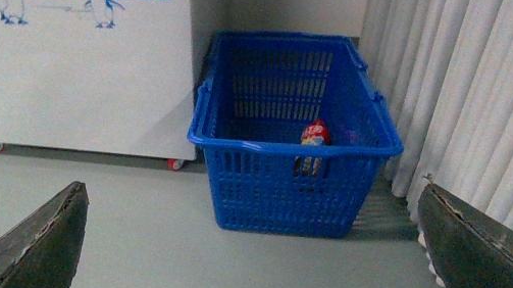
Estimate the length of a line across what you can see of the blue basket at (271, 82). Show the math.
Physical size ~ 33.4 cm
Edge pixels: (190, 126), (400, 141)
Size in pixels = sqrt((400 - 190)**2 + (141 - 126)**2) = 211 px
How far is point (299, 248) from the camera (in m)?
0.778
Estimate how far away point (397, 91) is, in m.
0.869
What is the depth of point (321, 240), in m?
0.792
